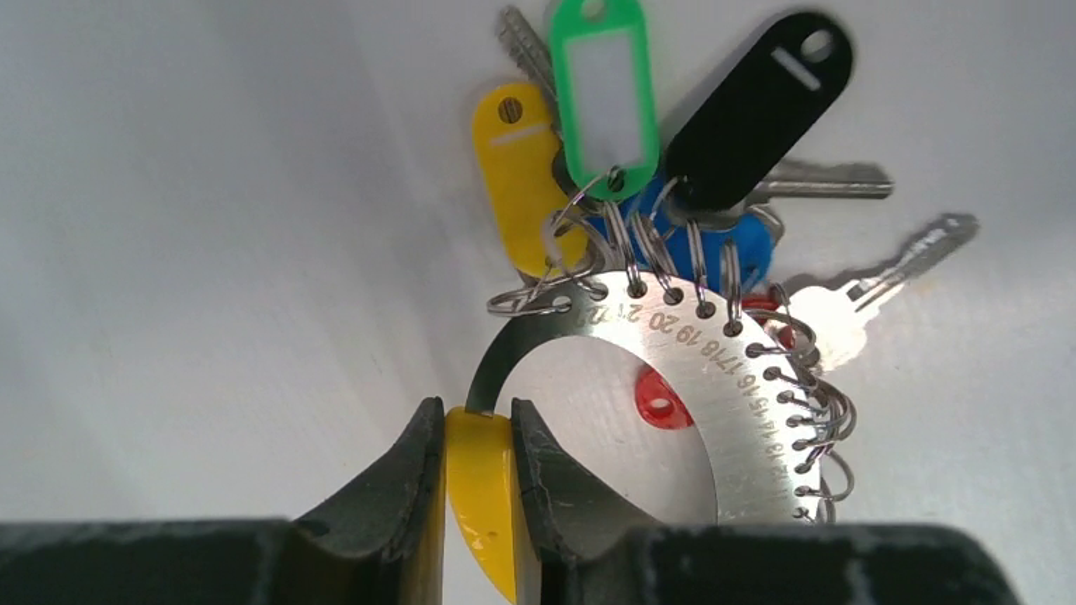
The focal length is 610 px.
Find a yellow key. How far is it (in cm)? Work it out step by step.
Pixel: (519, 143)
Edges: (488, 191), (551, 172)
Apparent span = √((551 − 488)² + (191 − 172)²) = 66 px
Physical span ≈ 1.6 cm
Depth = focal length × physical span / apparent span = 610 × 1.6 / 66 = 14.8 cm
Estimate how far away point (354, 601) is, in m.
0.047
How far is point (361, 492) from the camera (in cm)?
8.8
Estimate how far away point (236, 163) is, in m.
0.167
